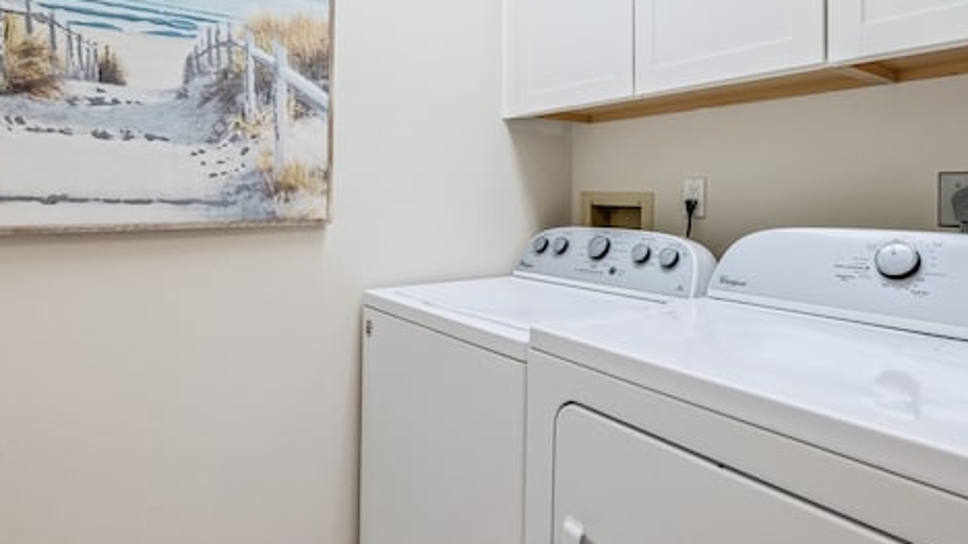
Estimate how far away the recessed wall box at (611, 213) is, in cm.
196.5
